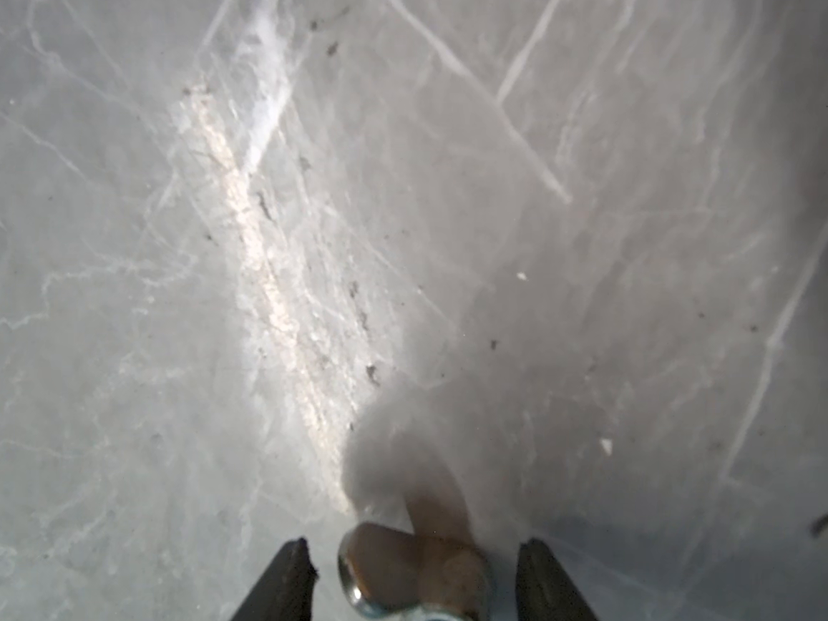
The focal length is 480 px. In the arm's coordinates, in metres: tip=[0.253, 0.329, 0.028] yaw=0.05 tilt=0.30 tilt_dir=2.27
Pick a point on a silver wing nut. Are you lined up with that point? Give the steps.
Silver wing nut: pixel (415, 582)
Where the gripper would land: (408, 566)
Offset right in the picture ≈ 0.001 m
Offset up in the picture ≈ -0.004 m
Picture right, in the arm's axes = (cos(yaw), sin(yaw)) = (cos(0.05), sin(0.05)) = (0.999, 0.050)
Picture up, in the arm's axes = (-sin(yaw), cos(yaw)) = (-0.050, 0.999)
Move = offset right · picture right + offset up · picture up = 0.001 · (0.999, 0.050) + (-0.004) · (-0.050, 0.999) = (0.001, -0.004) m
Target = tip + move = (0.253, 0.329) + (0.001, -0.004) = (0.254, 0.325) m
Distance to move = √(0.001² + (-0.004)²) = 0.004 m
Lined up (within 0.02 m)? 0.004 < 0.02, so yes
